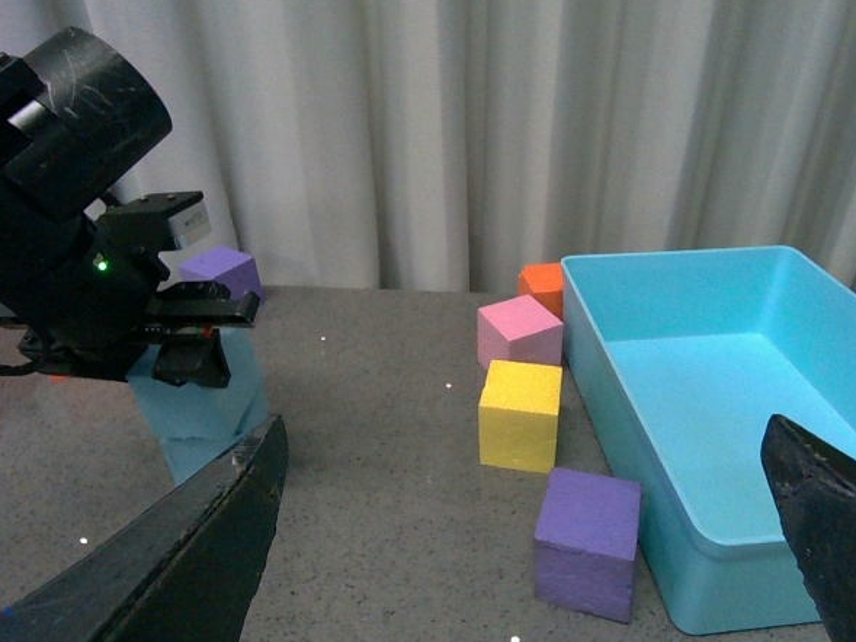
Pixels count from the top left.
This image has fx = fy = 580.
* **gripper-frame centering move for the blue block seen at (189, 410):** Left 194 mm / down 188 mm.
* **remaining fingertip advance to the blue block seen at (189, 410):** 221 mm.
